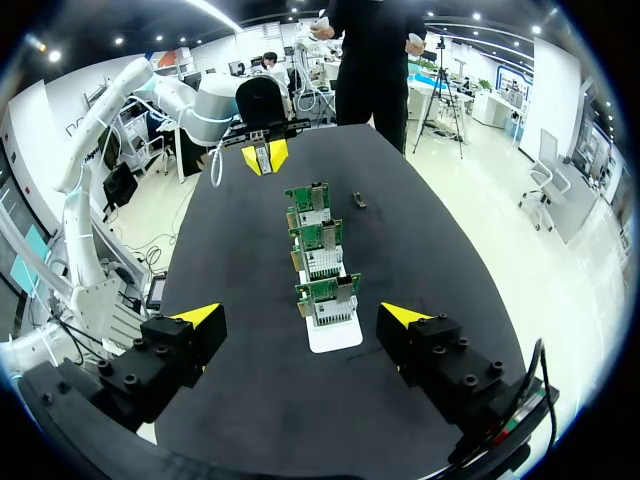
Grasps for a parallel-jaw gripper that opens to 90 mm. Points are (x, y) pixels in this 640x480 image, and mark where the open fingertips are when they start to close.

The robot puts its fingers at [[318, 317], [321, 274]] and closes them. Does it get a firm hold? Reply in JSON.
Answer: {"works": true}

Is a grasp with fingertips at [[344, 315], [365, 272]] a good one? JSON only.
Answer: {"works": true}

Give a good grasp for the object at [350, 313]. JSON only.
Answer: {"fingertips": [[293, 296], [363, 288]]}

